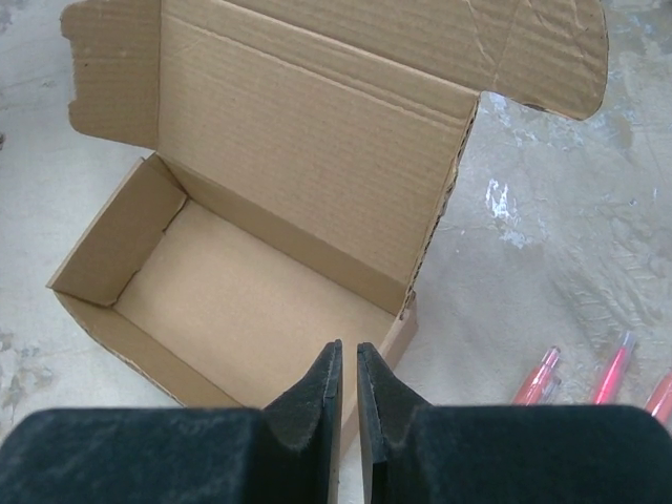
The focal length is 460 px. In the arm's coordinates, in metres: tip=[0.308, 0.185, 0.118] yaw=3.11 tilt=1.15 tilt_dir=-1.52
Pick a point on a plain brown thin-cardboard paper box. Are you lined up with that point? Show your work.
Plain brown thin-cardboard paper box: at (296, 102)
Where the gripper would land, going straight down: (389, 369)
Error right in the picture ≈ -0.025 m
Error up in the picture ≈ 0.102 m
Picture right, in the arm's axes = (cos(yaw), sin(yaw)) = (cos(3.11), sin(3.11)) = (-1.000, 0.032)
Picture up, in the arm's axes = (-sin(yaw), cos(yaw)) = (-0.032, -1.000)
Move = error right · picture right + error up · picture up = -0.025 · (-1.000, 0.032) + 0.102 · (-0.032, -1.000) = (0.022, -0.103) m
Target = tip + move = (0.308, 0.185) + (0.022, -0.103) = (0.330, 0.082) m
Length of the move = √(0.022² + (-0.103)²) = 0.105 m
Lined up (within 0.02 m)? 0.105 ≥ 0.02, so no
